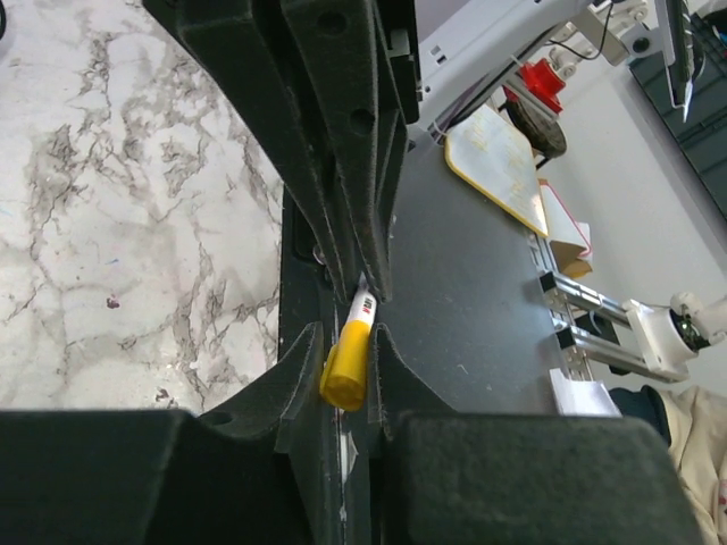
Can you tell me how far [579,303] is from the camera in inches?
32.05

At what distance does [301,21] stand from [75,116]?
37.4 centimetres

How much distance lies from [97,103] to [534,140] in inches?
64.94

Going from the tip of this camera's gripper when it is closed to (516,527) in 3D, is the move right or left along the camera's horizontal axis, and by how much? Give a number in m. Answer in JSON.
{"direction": "right", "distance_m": 0.016}

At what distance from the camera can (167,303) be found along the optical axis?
361 millimetres

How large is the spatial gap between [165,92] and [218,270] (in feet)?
0.696

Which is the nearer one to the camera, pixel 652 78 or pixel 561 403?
pixel 561 403

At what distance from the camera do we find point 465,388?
0.534m

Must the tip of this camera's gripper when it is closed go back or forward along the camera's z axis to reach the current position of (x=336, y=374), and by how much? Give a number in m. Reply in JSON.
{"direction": "back", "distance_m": 0.032}

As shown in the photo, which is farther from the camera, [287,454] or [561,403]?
[561,403]

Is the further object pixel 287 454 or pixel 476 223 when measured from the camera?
pixel 476 223

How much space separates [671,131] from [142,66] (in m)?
2.513

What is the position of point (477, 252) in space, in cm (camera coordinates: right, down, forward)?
(17.4, -4.0, 70.5)

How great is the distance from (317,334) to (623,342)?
92.3 cm

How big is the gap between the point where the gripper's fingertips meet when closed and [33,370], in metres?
0.253

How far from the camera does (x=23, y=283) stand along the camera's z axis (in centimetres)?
30.4

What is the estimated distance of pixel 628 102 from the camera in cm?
240.1

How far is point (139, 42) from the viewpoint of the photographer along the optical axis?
1.550 ft

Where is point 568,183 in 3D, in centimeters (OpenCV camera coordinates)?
(116.6, -54.9, 256.6)

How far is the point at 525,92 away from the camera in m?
1.325

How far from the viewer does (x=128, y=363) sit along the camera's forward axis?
1.055ft

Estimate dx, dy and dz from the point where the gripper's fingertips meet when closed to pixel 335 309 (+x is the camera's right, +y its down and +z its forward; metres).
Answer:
(-0.026, 0.014, 0.320)

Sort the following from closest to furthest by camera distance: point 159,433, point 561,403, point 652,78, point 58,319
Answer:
point 159,433 → point 58,319 → point 561,403 → point 652,78

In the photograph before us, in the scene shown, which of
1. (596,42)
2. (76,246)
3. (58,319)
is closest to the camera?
(58,319)

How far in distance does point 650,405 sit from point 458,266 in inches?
21.27

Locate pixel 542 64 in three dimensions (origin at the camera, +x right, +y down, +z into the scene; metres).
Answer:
(0.514, -0.629, 1.296)

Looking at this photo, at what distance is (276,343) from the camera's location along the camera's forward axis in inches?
16.00
